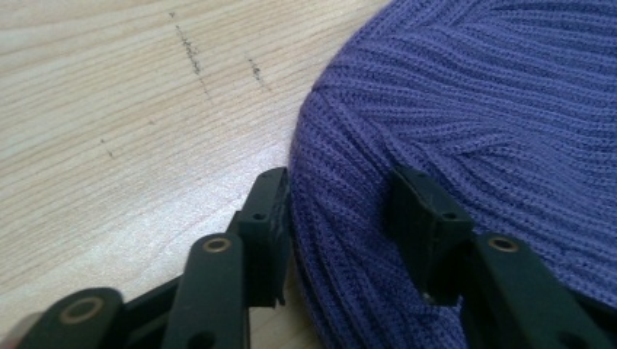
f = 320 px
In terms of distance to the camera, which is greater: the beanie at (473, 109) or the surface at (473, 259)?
The beanie at (473, 109)
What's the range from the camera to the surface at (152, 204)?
11.6 cm
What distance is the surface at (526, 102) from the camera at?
11.7 cm
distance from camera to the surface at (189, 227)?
11.6 cm
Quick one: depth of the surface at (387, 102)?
10.7 cm
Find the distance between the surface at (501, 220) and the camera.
9.9 cm
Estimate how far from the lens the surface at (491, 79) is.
11.7 cm
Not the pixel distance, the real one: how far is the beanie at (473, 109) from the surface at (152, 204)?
12.1 cm
